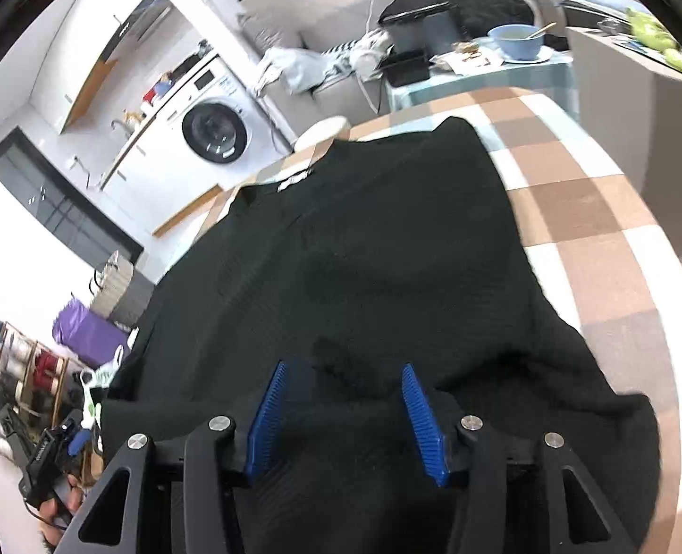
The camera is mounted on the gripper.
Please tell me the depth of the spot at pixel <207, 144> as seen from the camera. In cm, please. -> I'd estimate 168.9 cm.
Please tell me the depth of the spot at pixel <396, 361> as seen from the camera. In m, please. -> Its depth is about 0.170 m.
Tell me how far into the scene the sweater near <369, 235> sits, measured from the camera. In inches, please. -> 9.9 in from the camera.
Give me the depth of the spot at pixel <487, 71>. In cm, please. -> Estimated at 57.8 cm.
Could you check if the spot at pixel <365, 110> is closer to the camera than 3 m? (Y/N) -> Y.
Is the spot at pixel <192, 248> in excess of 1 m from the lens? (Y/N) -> N.
